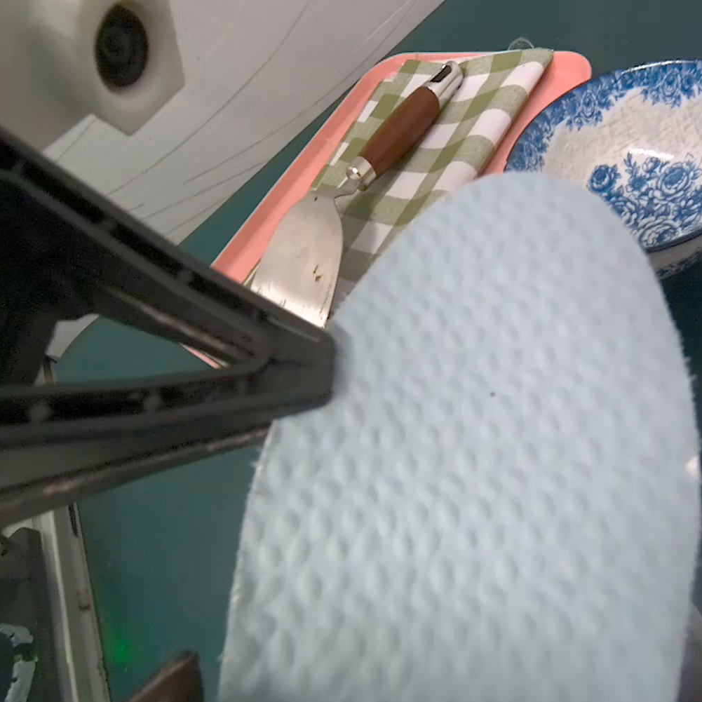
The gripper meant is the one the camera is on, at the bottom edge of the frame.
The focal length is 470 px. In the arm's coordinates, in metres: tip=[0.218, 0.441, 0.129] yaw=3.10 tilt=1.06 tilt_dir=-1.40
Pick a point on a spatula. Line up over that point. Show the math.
Spatula: pixel (303, 267)
Spot straight below the gripper: (423, 683)
Error right in the image ≈ -0.127 m
Error up in the image ≈ 0.255 m
Image right, in the arm's axes = (cos(yaw), sin(yaw)) = (cos(3.10), sin(3.10)) = (-0.999, 0.042)
Image up, in the arm's axes = (-sin(yaw), cos(yaw)) = (-0.042, -0.999)
Move = error right * image right + error up * image up = -0.127 * (-0.999, 0.042) + 0.255 * (-0.042, -0.999) = (0.116, -0.260) m
Goal = tip + move = (0.218, 0.441) + (0.116, -0.260) = (0.334, 0.181) m
Length of the move = sqrt(0.116^2 + (-0.260)^2) = 0.285 m
Lined up before moving (within 0.02 m)? 0.285 >= 0.02, so no
